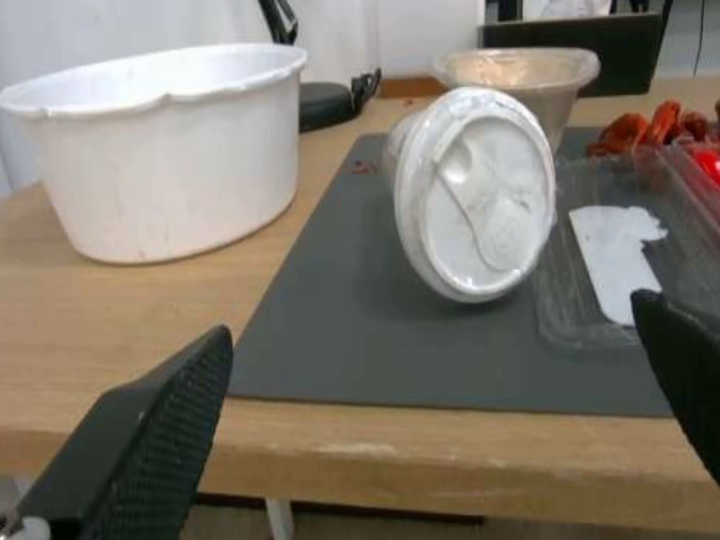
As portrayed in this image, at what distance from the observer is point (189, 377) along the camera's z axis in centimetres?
9.8

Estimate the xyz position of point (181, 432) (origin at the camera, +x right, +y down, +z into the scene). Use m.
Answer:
(-0.034, 0.023, 0.094)

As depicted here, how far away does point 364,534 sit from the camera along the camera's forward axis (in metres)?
1.083

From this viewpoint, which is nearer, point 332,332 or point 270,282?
point 332,332

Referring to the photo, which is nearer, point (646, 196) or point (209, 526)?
point (646, 196)

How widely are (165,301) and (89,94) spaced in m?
0.220

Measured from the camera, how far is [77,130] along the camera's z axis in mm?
311

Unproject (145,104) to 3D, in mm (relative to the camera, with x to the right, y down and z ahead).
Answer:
(-130, -76, 302)

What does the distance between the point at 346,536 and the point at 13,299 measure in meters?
0.884

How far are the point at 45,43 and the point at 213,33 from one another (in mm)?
312

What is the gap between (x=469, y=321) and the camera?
258 millimetres

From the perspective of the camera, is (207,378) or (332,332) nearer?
(207,378)

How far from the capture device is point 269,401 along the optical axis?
22.9cm

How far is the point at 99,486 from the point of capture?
0.072 metres

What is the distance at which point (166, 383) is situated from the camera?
0.092 meters

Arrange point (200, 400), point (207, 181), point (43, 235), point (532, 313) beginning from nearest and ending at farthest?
point (200, 400), point (532, 313), point (207, 181), point (43, 235)

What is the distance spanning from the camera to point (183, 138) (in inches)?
12.69

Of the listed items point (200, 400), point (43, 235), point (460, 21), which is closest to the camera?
point (200, 400)

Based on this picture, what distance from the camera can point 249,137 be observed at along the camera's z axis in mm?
351

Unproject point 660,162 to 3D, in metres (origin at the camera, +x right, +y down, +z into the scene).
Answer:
(0.221, -0.060, 0.344)

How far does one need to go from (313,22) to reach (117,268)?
0.527m

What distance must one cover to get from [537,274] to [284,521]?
37.83 inches

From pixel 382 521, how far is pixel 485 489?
0.995 metres
